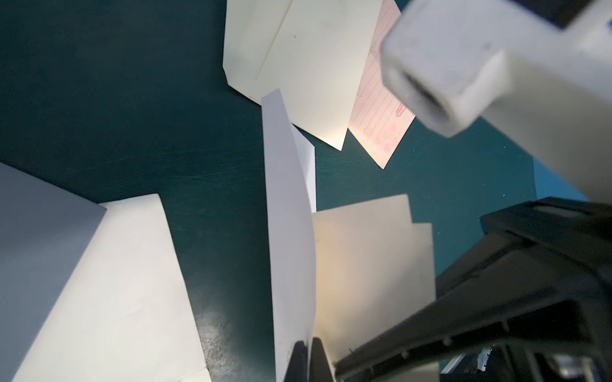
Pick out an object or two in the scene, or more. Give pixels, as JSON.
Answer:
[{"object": "envelope", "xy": [368, 265]}]

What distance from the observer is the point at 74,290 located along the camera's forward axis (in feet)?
0.461

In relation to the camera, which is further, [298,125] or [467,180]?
[467,180]

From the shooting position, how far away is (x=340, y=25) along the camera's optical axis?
228 mm

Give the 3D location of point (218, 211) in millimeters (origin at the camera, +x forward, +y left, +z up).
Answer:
(179, 66, -16)

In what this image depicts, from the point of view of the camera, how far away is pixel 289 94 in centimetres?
20.5

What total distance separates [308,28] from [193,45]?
0.096m

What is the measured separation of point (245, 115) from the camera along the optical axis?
0.617ft

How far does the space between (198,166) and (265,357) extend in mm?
161

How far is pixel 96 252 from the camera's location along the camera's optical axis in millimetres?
146

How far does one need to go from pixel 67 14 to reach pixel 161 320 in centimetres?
18.4

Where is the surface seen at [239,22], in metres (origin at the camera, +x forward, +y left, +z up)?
(0.186, 0.050, 0.117)

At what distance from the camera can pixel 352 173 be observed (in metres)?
0.240

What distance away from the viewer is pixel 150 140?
0.160 metres

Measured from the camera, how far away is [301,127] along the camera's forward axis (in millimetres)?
211

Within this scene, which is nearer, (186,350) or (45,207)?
(45,207)

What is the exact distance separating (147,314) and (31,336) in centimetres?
5.7

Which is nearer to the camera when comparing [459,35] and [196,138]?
[459,35]
